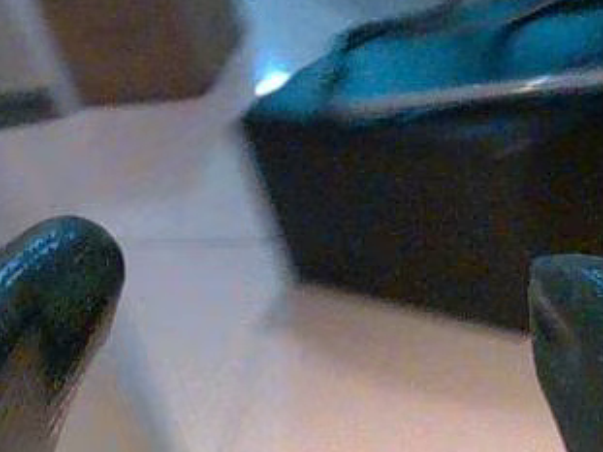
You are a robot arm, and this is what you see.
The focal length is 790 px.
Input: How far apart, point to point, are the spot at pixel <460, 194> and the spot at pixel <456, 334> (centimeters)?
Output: 21.6
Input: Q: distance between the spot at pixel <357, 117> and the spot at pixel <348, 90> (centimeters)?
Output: 4.9
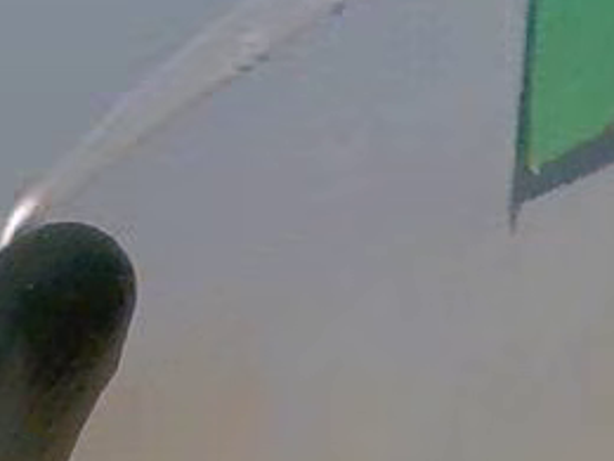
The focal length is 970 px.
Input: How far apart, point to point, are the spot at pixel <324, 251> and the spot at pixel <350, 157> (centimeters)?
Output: 3.0
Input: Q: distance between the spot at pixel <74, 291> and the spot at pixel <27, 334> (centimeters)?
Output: 1.1
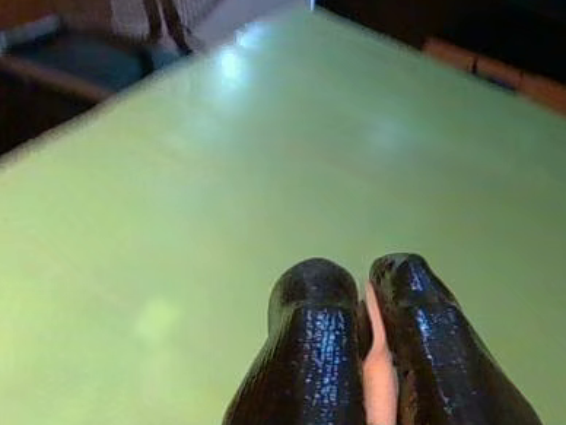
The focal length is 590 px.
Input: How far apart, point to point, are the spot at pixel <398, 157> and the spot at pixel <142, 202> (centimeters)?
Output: 18.7
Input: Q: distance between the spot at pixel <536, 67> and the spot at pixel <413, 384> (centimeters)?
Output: 89.6
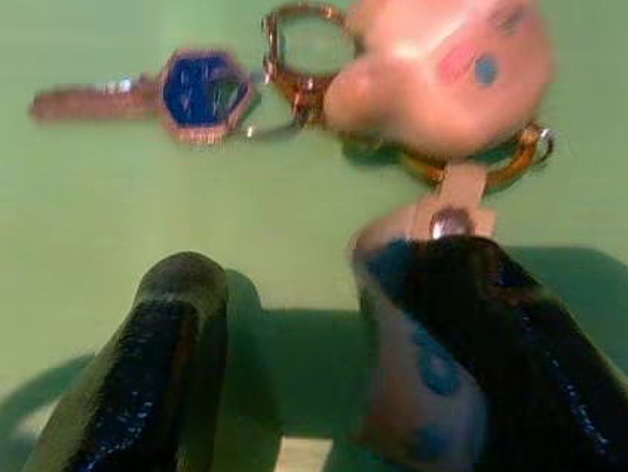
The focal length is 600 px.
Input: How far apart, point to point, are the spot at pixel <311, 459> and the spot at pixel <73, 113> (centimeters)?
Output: 8.4
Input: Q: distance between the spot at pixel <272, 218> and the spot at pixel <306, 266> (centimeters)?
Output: 1.2
